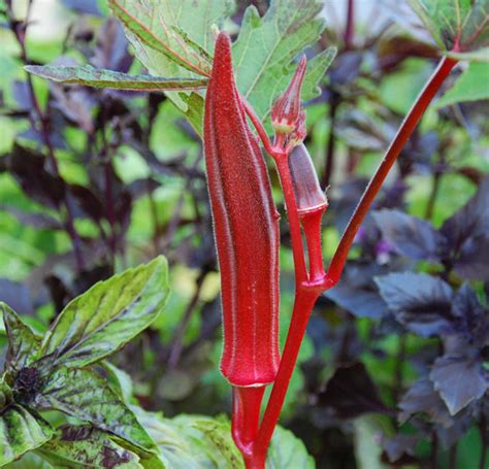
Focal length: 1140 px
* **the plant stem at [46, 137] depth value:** 63.0 centimeters.
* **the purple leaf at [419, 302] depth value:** 54.4 centimeters.
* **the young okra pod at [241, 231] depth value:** 41.3 centimeters.
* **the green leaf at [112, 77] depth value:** 38.0 centimeters.
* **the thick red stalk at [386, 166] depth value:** 41.6 centimeters.
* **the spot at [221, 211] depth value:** 41.3 centimeters.
